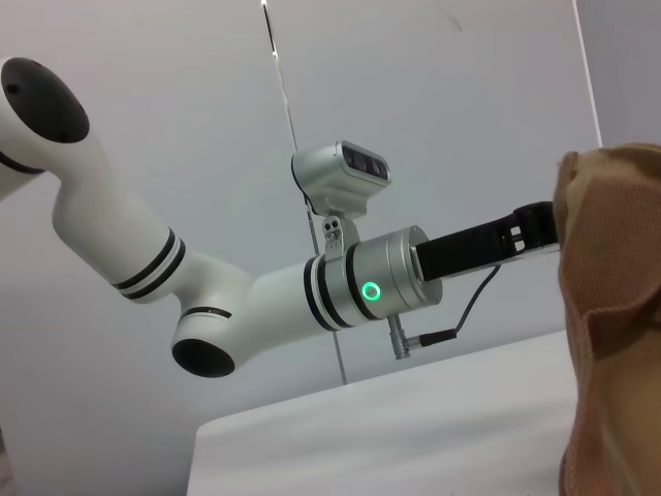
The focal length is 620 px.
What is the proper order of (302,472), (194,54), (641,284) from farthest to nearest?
(194,54), (302,472), (641,284)

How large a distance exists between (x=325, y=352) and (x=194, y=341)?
1.140ft

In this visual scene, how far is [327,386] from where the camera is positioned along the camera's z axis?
2.848ft

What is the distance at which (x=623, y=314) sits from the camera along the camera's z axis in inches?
12.94

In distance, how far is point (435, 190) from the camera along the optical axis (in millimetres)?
862

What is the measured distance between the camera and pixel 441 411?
0.719 meters

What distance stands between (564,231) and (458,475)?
1.021ft

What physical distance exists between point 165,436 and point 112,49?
0.507 m

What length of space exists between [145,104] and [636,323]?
659mm

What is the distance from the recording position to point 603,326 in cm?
33.3

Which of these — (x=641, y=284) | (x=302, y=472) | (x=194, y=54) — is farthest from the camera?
(x=194, y=54)

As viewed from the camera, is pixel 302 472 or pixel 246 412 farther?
pixel 246 412

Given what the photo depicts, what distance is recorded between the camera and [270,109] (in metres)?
0.822

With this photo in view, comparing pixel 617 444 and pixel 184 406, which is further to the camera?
pixel 184 406

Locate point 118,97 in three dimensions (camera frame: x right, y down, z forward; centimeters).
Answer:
(-27.7, -19.2, 79.7)

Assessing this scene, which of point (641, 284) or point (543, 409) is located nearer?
point (641, 284)

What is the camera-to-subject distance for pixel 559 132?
2.877 ft

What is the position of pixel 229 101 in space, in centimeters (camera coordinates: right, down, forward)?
(-13.9, -19.2, 81.5)

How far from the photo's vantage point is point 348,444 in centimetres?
68.8

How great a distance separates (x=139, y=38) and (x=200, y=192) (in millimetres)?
205

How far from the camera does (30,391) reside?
81.5 cm

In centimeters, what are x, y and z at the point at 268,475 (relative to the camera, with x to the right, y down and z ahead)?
(-7.3, 23.8, 66.1)

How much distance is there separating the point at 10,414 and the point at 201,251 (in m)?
0.321
